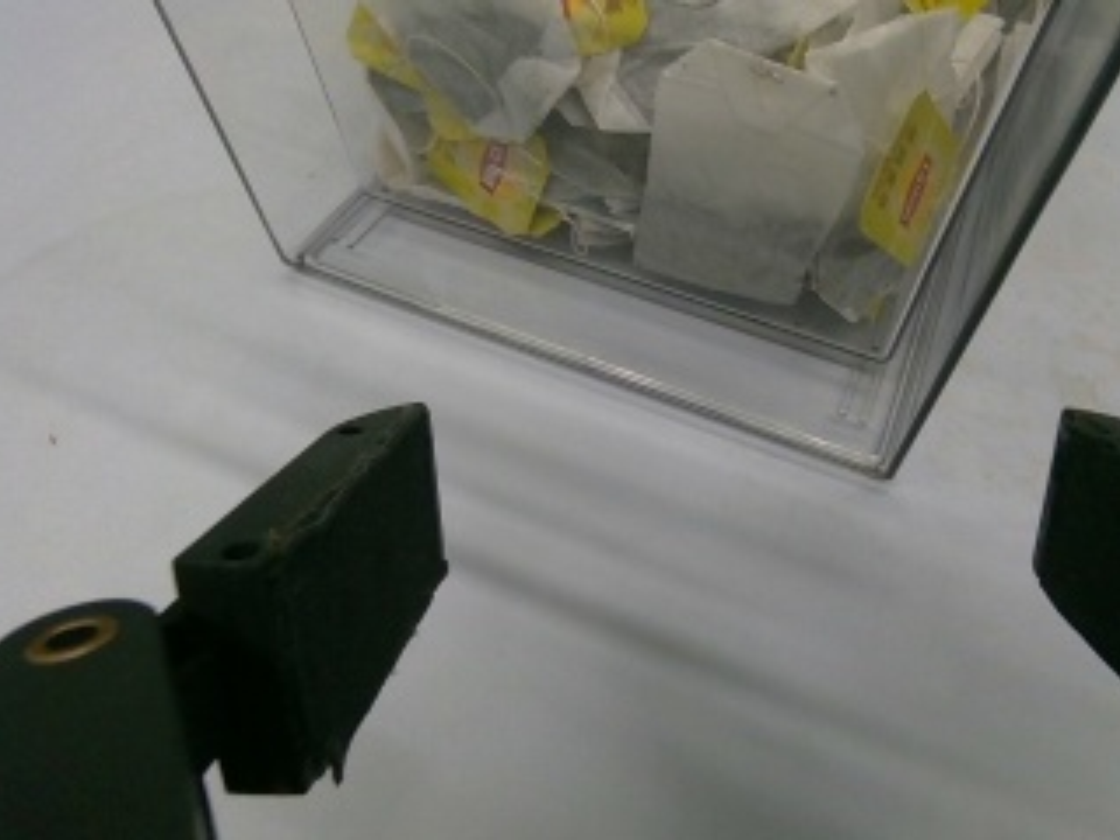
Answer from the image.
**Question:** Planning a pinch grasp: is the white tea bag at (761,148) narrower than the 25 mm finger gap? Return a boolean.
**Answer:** false

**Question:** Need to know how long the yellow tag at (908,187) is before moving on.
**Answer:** Somewhere around 26 mm.

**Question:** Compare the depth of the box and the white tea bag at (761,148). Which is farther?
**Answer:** That's the box.

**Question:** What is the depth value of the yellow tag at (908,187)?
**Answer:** Around 146 mm.

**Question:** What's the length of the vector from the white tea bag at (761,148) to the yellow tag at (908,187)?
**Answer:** 30 mm

